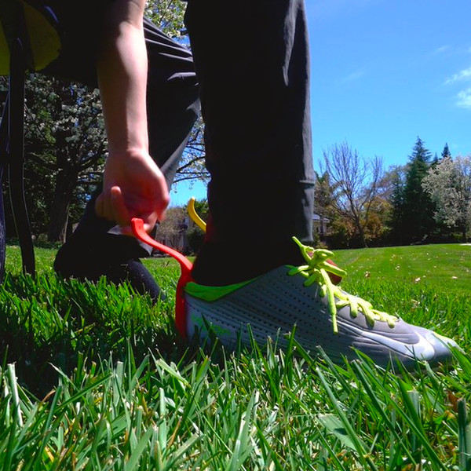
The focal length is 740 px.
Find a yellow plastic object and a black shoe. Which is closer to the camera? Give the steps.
Yellow plastic object: at (195, 214), depth ≈ 89.1 cm
Black shoe: at (106, 261), depth ≈ 107.7 cm
Comparison: 89.1 < 107.7
Answer: yellow plastic object
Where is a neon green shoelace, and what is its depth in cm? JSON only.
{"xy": [333, 290], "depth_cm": 78.6}
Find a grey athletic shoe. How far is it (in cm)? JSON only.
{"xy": [308, 315], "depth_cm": 77.3}
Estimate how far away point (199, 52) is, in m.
0.799
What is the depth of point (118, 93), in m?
0.744
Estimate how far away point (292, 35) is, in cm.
79.2
